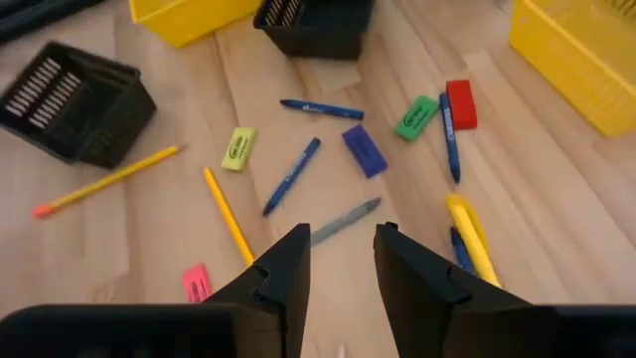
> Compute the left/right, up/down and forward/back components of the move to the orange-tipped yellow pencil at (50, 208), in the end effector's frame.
Left: 29.4 centimetres, down: 9.1 centimetres, forward: 21.4 centimetres.
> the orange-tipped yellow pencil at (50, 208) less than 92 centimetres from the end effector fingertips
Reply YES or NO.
YES.
